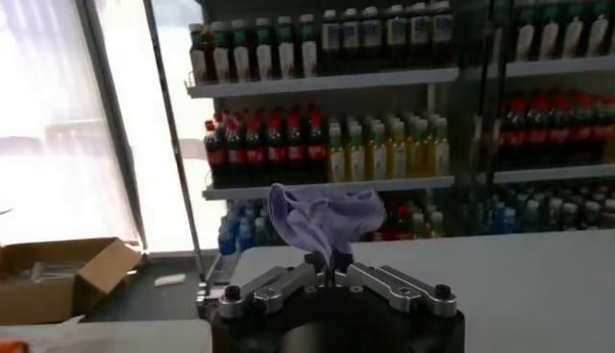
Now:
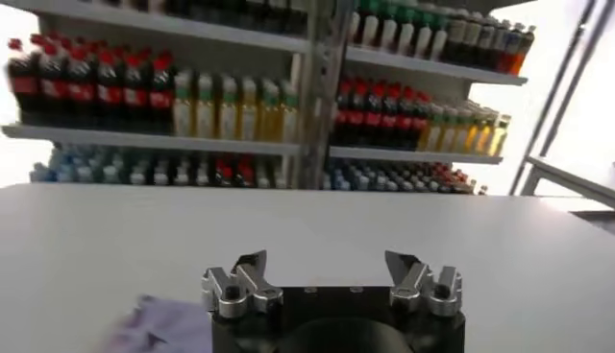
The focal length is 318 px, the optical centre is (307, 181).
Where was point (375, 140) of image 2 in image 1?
[542, 159]
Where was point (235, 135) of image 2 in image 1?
[387, 174]
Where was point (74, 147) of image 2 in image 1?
[244, 201]
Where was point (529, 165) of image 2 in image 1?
out of view
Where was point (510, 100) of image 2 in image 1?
out of view
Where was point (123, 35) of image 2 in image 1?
[275, 99]
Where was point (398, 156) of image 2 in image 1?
[572, 174]
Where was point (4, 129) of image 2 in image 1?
[203, 193]
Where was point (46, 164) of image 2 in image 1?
[228, 218]
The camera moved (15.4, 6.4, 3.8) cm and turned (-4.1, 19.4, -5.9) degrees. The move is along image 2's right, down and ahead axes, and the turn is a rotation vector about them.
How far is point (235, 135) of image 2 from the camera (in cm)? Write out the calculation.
In image 1: (387, 174)
Lens distortion: small
Without the rotation = (387, 174) rotated by (4.1, -19.4, 5.9) degrees = (279, 154)
Parallax in x = 279 − 235 = 44 px
Pixels from centre = 279 − 307 = -28 px
Depth = (focal length × move right − pixels from centre × move ahead) / parallax = (318 × 15.4 − (-28) × 3.8) / 44 = (4897.2 − (-106.4)) / 44 = 5003.6 / 44 = 113.7 cm
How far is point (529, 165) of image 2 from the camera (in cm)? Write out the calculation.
In image 1: out of view, so can't triangulate
Depth ≈ 134.6 cm
